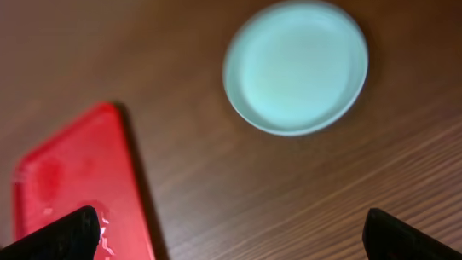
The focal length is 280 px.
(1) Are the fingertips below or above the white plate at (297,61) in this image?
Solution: below
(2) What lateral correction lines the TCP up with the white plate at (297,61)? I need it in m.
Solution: 0.089 meters to the right
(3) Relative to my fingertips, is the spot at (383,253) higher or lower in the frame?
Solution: lower
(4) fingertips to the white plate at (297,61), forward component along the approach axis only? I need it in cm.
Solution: 31.1 centimeters
